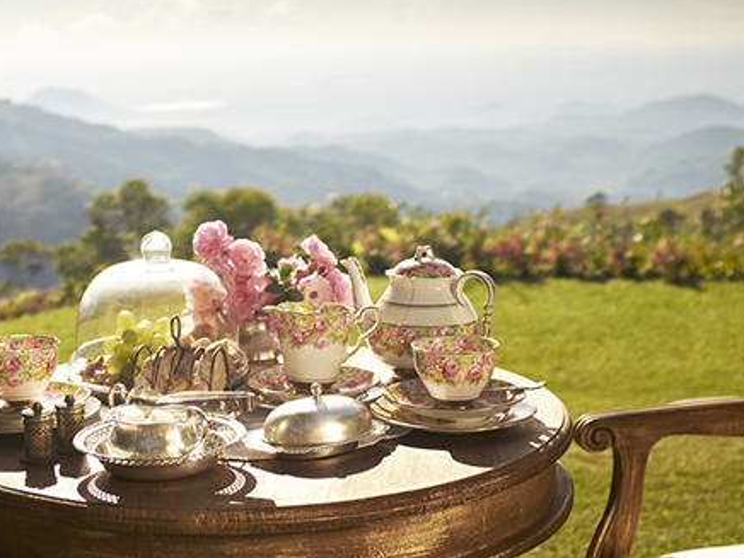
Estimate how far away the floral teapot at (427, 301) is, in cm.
172.0
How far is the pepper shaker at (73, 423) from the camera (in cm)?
142.7
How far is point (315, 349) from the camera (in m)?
1.565
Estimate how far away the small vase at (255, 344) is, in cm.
181.0
